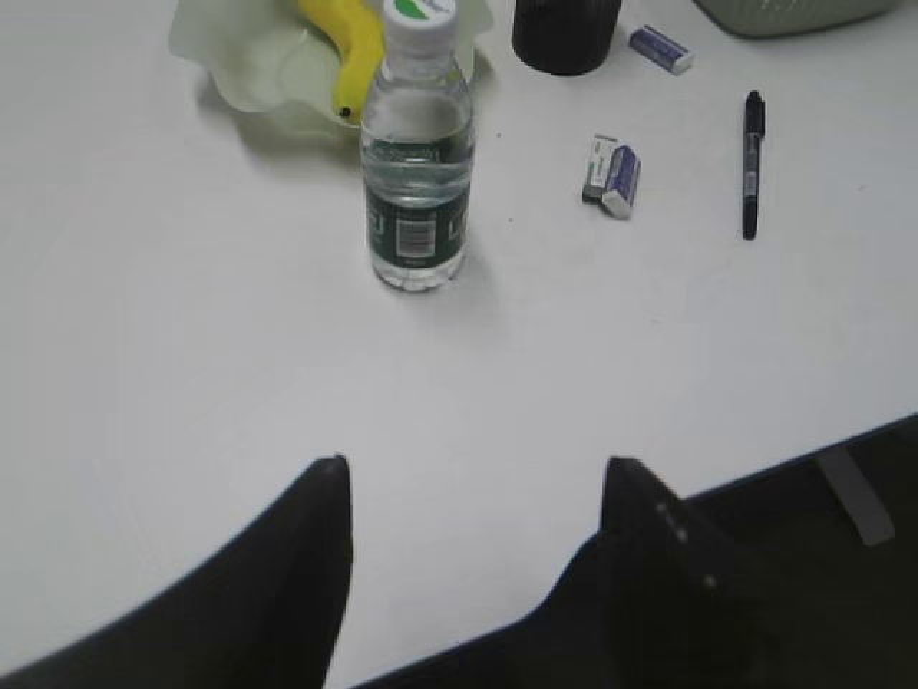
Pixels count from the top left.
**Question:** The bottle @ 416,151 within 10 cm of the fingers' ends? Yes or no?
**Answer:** no

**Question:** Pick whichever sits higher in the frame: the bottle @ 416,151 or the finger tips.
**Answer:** the bottle @ 416,151

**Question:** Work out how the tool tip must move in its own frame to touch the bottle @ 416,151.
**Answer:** 2.5 cm to the left / 3.0 cm up / 23.7 cm forward

